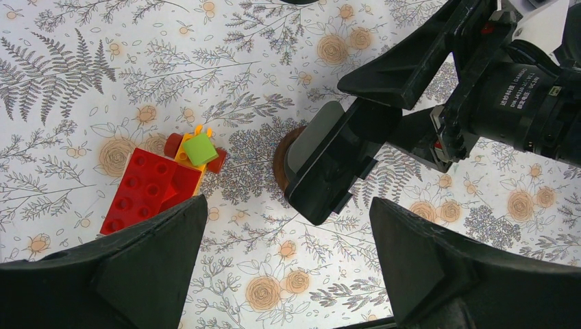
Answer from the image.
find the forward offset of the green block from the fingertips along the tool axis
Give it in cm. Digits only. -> 11.3
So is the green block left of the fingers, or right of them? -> left
